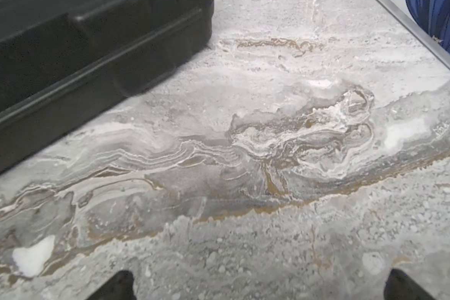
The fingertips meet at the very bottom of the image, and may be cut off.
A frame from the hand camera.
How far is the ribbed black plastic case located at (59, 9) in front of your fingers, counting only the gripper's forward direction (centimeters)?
approximately 7.7 cm
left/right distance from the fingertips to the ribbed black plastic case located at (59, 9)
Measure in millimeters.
left 101 mm
